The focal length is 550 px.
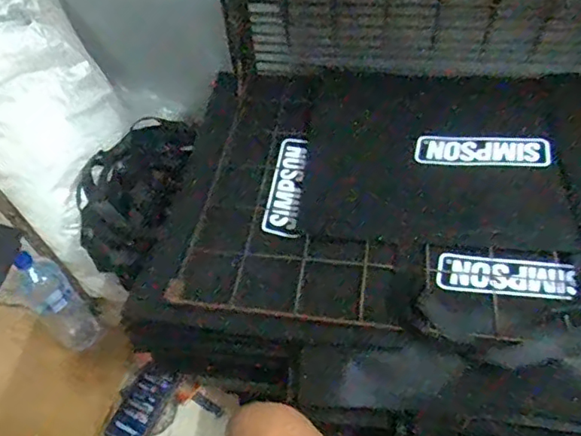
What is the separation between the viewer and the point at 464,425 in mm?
855

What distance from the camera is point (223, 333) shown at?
891 mm

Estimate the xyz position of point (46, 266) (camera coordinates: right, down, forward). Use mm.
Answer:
(-468, 94, 1044)

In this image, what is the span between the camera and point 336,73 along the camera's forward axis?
1.208 m

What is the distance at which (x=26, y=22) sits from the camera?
1057 mm

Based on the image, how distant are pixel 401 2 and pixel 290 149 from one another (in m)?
0.348

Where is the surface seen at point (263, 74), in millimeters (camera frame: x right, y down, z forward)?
(-64, -333, 1265)

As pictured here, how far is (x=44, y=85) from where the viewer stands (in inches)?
43.49

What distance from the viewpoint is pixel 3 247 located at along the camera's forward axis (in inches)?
37.01

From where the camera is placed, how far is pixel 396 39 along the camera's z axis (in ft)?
3.583

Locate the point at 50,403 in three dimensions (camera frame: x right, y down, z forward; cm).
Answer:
(-51.3, 39.8, 116.7)

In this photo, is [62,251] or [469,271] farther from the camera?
[62,251]

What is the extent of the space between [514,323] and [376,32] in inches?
24.33

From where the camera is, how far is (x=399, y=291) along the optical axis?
2.819 feet

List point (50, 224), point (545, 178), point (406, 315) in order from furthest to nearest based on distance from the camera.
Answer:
point (50, 224) > point (545, 178) > point (406, 315)

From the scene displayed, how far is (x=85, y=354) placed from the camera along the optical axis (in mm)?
1205

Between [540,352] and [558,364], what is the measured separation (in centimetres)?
2.8

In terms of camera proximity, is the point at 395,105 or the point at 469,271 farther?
the point at 395,105

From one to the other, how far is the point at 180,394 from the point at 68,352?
0.906ft

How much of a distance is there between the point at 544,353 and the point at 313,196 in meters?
0.474

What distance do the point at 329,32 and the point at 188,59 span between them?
0.435 meters

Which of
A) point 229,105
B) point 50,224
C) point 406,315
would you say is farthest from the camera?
point 229,105

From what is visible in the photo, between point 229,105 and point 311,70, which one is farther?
point 229,105
